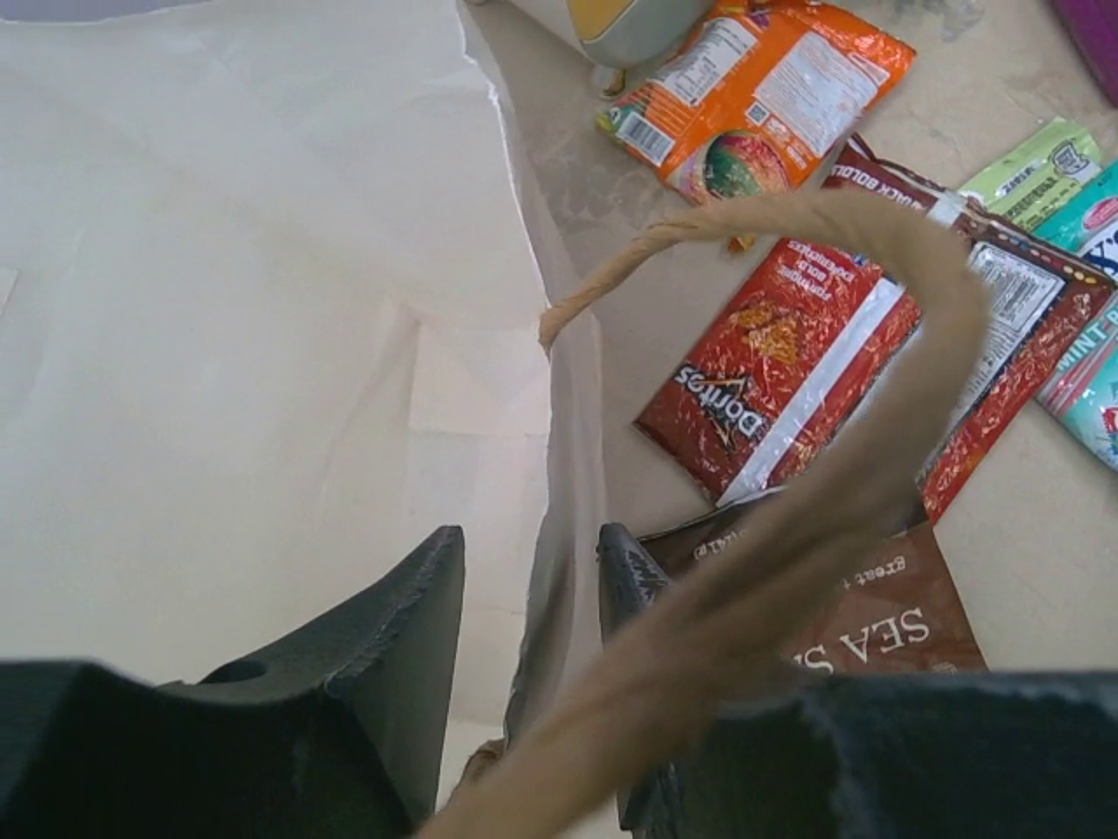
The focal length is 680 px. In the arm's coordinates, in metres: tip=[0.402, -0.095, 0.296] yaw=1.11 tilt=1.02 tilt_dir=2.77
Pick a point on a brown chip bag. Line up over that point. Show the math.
Brown chip bag: at (898, 619)
Going straight down, the gripper lands at: (617, 548)
Error right in the picture ≈ 0.156 m
Error up in the picture ≈ -0.040 m
Picture right, in the arm's axes = (cos(yaw), sin(yaw)) = (cos(1.11), sin(1.11)) = (0.445, 0.896)
Picture up, in the arm's axes = (-sin(yaw), cos(yaw)) = (-0.896, 0.445)
Move = error right × picture right + error up × picture up = 0.156 × (0.445, 0.896) + (-0.040) × (-0.896, 0.445) = (0.105, 0.122) m
Goal = tip + move = (0.402, -0.095) + (0.105, 0.122) = (0.507, 0.027) m
Length of the move = √(0.105² + 0.122²) = 0.161 m
Lined up to begin with (within 0.02 m)? 0.161 ≥ 0.02, so no
